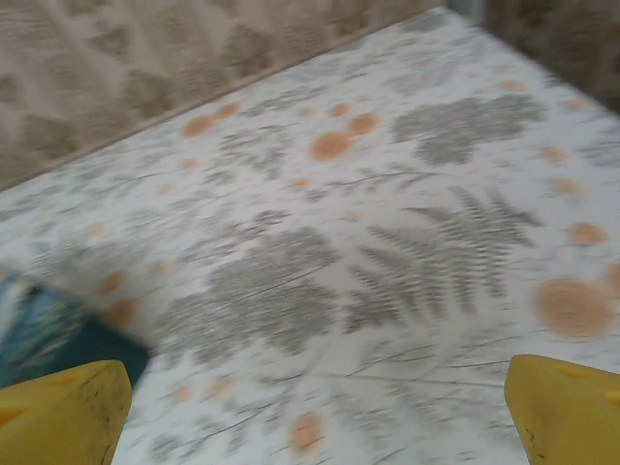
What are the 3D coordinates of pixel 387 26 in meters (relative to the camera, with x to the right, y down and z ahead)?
(0.098, -0.272, 0.497)

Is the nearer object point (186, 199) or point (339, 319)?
point (339, 319)

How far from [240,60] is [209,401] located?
0.416m

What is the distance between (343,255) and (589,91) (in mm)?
302

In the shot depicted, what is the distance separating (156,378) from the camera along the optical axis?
0.878 ft

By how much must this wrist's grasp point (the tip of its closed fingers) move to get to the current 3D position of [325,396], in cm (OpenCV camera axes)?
(0.6, 6.5, 13.8)

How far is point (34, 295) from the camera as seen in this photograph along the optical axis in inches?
9.47

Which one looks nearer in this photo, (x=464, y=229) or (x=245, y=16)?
(x=464, y=229)

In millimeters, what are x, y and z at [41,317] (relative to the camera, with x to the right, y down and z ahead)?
(-166, 52, 228)

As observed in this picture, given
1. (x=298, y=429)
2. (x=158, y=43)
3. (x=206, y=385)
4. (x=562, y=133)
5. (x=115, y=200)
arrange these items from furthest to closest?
(x=158, y=43) > (x=115, y=200) > (x=562, y=133) > (x=206, y=385) > (x=298, y=429)

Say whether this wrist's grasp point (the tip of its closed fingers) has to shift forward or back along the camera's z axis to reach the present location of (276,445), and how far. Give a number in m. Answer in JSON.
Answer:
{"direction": "forward", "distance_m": 0.129}

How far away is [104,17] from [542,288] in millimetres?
499

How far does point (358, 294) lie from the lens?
26.7 cm

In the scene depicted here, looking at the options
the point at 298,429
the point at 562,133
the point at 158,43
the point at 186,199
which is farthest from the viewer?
the point at 158,43

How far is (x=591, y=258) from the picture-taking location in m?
0.239

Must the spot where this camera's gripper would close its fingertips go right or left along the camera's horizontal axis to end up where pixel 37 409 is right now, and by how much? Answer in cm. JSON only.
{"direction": "left", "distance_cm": 5.1}

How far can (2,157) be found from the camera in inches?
19.28

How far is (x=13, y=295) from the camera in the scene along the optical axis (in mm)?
245

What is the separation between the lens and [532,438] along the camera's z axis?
0.277ft

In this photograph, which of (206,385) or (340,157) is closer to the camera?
(206,385)

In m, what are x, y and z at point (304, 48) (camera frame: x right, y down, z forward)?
(-0.011, -0.245, 0.504)

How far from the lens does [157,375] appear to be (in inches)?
10.59

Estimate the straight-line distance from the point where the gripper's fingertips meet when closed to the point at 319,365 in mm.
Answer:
159

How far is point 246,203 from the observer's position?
0.350 meters

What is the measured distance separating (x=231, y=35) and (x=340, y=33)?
0.476 ft

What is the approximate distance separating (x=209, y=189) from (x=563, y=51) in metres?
0.388

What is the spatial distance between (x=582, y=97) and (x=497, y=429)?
0.288 meters
